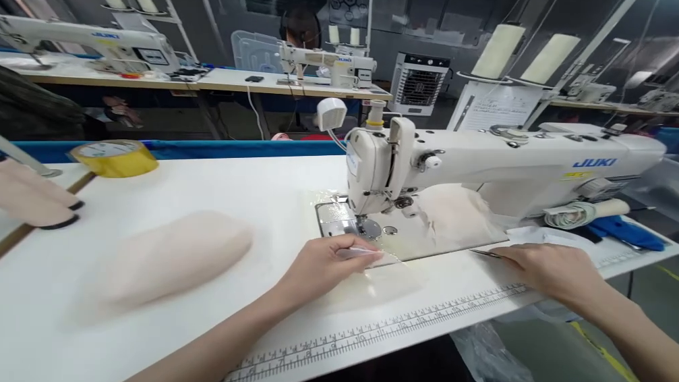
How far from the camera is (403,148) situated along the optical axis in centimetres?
17.8

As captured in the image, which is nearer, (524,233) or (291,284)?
(291,284)

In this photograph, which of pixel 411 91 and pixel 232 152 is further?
pixel 411 91

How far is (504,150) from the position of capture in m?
0.228

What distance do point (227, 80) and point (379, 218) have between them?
1371 mm

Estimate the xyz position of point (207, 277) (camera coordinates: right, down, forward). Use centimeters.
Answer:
(-15.5, 13.8, 27.8)

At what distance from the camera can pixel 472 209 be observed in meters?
0.386

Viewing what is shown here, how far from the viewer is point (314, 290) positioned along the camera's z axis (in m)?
0.210

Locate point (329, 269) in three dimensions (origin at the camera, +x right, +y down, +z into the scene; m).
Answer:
(-0.009, 0.107, 0.219)

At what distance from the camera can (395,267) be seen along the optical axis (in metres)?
0.293

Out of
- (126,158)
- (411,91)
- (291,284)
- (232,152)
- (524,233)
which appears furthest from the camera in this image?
(411,91)

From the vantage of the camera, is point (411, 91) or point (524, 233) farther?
point (411, 91)

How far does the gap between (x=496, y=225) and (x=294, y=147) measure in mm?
592

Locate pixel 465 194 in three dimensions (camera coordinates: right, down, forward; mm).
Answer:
(273, 10, 426)

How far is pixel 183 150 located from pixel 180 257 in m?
0.500

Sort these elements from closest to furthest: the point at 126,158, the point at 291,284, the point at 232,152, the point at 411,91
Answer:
the point at 291,284, the point at 126,158, the point at 232,152, the point at 411,91

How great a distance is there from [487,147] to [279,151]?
1.868ft

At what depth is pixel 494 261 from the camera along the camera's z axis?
0.972ft

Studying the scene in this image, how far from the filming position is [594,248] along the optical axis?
315mm

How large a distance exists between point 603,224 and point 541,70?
460 mm

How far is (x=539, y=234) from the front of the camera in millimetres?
340

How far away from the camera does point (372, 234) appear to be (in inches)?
13.98

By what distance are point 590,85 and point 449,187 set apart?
2713 millimetres
